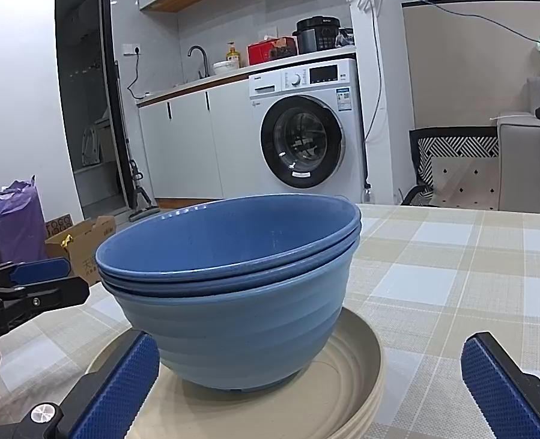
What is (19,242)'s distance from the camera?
137.8 cm

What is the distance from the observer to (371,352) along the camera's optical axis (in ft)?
0.761

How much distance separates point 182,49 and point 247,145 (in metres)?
1.727

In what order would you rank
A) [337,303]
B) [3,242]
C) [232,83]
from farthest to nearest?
[232,83] > [3,242] > [337,303]

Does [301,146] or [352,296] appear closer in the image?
[352,296]

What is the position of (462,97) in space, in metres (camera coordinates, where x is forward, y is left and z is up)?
(2.258, -1.351, 0.888)

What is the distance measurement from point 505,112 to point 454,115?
1.268 feet

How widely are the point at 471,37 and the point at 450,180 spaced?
1.086 meters

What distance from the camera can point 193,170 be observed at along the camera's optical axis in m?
3.034

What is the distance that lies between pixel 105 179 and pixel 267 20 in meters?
2.330

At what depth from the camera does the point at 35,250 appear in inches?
57.42

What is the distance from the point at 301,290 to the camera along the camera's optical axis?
18.2 centimetres

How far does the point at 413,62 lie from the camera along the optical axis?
238.1 centimetres

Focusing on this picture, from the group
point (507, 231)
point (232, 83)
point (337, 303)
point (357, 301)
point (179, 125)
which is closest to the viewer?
point (337, 303)

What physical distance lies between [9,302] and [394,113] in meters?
2.129

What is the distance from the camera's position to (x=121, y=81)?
10.147ft

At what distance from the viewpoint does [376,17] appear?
5.656ft

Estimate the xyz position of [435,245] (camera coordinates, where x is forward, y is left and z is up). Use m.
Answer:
(0.473, -0.229, -0.036)

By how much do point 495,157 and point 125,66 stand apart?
10.709 ft

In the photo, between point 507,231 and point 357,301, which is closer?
point 357,301

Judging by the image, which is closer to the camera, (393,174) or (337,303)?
(337,303)

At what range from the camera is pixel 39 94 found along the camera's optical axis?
172.0cm

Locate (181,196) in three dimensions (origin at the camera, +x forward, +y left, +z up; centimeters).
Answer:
(321.9, 79.0, 21.0)
